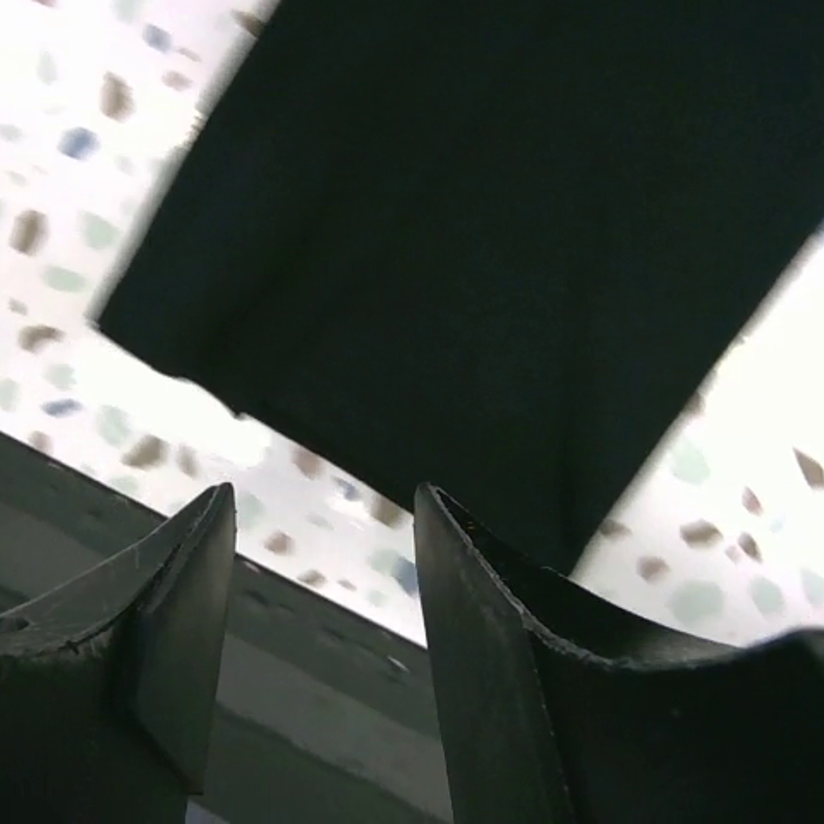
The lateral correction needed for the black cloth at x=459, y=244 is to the right.
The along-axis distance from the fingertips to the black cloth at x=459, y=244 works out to 14.4 cm.
